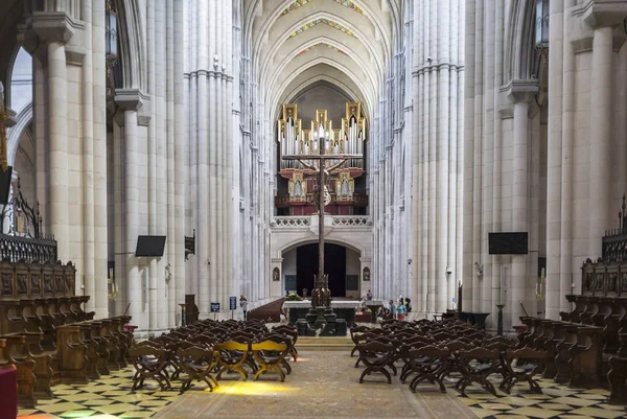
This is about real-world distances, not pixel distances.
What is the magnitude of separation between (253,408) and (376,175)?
134ft

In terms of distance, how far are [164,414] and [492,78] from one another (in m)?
13.7

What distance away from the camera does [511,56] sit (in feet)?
57.4

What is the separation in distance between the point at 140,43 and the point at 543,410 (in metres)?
13.8

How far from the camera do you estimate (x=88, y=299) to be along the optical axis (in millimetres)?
12461

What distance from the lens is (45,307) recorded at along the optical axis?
1101cm

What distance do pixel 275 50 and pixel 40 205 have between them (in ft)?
113

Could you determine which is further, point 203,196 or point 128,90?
point 203,196

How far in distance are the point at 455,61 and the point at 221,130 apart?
9.85 meters

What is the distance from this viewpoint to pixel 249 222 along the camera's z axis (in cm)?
3806

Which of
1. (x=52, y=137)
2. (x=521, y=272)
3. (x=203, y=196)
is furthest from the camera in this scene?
(x=203, y=196)

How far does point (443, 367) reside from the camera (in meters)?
9.98

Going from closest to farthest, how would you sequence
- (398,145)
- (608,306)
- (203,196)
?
(608,306) → (203,196) → (398,145)

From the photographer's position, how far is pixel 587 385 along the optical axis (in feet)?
32.0

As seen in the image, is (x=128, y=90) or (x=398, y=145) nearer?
(x=128, y=90)

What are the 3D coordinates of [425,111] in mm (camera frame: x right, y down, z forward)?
(4512, -3945, 26625)

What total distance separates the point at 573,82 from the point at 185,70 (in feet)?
58.8

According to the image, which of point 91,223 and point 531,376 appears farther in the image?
point 91,223

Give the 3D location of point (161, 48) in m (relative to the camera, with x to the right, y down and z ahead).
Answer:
(-4.21, -4.45, 18.34)

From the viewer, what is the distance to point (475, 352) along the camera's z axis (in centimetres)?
943

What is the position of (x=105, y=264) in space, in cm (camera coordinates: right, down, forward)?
(-423, 112, 1346)

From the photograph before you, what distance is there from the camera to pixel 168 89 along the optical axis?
18.9 meters

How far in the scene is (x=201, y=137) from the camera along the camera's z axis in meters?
26.4
